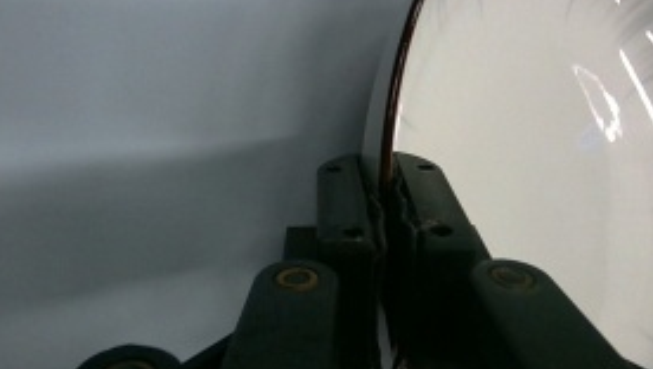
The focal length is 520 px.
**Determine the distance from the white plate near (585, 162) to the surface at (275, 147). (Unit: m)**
0.120 m

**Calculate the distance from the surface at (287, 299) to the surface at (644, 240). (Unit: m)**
0.173 m

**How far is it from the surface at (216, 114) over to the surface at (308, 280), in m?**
0.061 m

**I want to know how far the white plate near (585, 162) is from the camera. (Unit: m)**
0.183 m

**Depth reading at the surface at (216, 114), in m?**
0.120 m

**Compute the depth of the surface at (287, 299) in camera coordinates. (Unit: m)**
0.067 m

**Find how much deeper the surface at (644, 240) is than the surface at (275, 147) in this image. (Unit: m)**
0.063 m

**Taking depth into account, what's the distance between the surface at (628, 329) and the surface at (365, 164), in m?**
0.136 m

